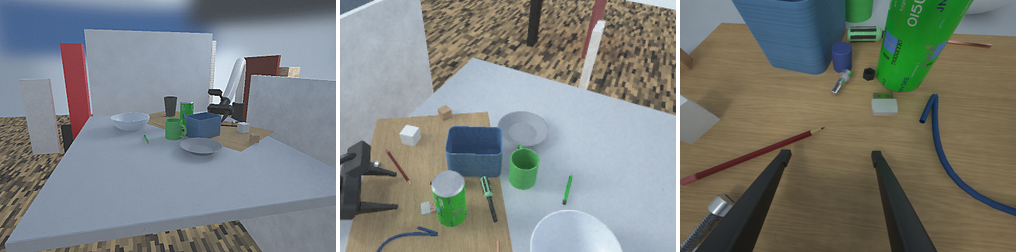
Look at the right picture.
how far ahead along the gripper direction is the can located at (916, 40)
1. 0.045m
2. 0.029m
1.
